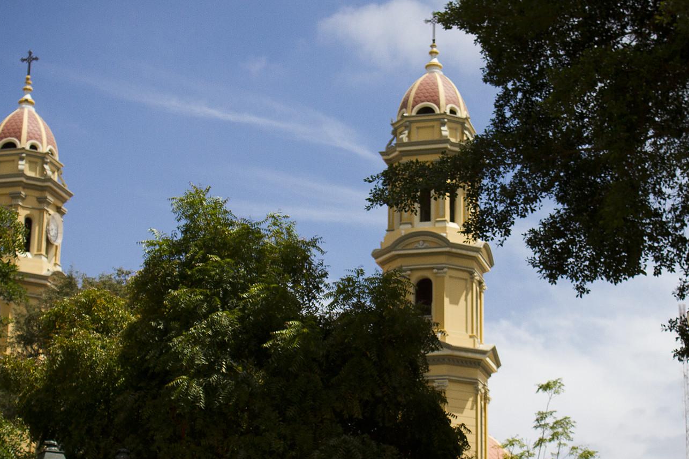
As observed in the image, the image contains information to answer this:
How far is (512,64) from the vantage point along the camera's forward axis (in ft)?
62.4

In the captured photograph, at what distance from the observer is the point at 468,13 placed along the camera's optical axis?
18.5 meters

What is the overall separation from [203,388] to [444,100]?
30.8 meters

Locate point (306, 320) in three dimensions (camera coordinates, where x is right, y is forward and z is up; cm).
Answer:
(-67, 2200, -161)

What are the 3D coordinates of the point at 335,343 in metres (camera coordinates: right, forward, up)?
(-0.15, 21.54, -1.98)

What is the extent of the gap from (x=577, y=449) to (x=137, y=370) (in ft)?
36.9

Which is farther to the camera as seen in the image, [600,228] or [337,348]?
[337,348]

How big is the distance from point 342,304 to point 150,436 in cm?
409

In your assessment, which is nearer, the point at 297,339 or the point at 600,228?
the point at 600,228

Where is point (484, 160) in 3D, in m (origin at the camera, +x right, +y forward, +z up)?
(2.25, 19.82, 1.10)

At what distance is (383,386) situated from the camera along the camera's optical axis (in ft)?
69.5

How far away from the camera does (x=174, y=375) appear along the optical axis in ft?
68.0

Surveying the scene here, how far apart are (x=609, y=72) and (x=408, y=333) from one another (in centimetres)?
715

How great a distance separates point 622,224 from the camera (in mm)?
16540

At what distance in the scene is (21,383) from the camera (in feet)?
95.1

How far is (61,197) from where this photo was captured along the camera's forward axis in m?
56.9

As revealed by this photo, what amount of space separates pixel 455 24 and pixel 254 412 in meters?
7.17

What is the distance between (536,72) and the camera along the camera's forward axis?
19.4 m

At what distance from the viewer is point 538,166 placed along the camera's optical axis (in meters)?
19.0

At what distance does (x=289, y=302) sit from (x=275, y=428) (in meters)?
2.45

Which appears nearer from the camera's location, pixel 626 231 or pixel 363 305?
pixel 626 231
